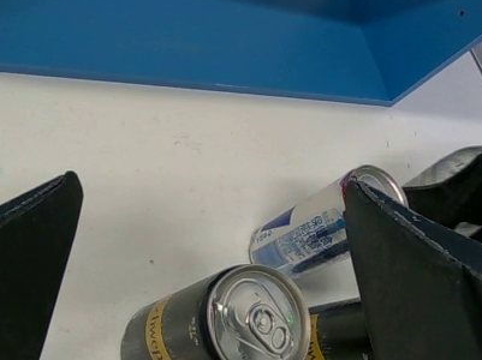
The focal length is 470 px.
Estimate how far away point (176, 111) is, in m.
0.439
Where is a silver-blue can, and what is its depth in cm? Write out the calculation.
Pixel: (301, 240)
Opposite edges: (309, 197), (346, 256)
Size in pixels = sqrt((346 - 309)**2 + (256 - 197)**2) = 70 px
Actual size ~ 4.9 cm
Depth = focal length * actual size / size in pixels = 470 * 4.9 / 70 = 32.9 cm
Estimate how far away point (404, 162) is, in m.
0.563
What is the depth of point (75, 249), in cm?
33.8
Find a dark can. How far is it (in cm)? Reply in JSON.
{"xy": [234, 330], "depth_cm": 21.2}
